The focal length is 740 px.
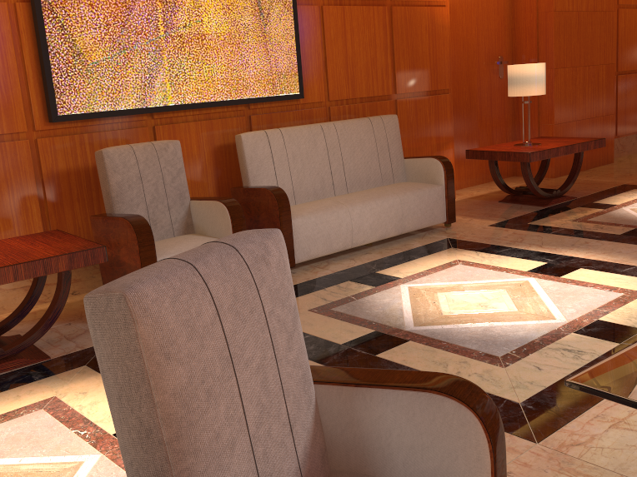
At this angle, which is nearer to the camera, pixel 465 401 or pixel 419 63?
pixel 465 401

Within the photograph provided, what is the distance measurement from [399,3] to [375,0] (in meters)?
0.30

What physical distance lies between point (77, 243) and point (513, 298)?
2.38 meters

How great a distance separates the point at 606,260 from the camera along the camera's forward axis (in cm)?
472

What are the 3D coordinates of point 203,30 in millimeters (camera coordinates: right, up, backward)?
(-801, 1449, -5163)

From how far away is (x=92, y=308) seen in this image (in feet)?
4.40

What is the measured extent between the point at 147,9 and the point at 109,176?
122 centimetres

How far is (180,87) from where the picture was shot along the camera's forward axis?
510cm

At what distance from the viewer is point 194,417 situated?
1382 millimetres

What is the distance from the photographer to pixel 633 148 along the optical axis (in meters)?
9.64

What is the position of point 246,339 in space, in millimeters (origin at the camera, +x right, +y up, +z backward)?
(-148, -207, -1523)

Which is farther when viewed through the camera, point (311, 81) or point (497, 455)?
point (311, 81)

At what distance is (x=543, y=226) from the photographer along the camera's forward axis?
583cm

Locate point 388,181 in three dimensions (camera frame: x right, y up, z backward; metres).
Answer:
(0.58, 0.47, -6.06)

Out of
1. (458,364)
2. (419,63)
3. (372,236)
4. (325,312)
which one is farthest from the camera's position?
(419,63)

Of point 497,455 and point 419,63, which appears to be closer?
point 497,455

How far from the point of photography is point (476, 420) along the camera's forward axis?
1614mm

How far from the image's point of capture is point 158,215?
4604mm

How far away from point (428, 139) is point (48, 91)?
11.7ft

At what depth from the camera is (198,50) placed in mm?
5163

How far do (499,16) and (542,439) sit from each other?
6366 mm

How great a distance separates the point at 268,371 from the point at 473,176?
6.76m

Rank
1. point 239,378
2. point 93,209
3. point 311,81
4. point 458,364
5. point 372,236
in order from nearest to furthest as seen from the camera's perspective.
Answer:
point 239,378 < point 458,364 < point 93,209 < point 372,236 < point 311,81
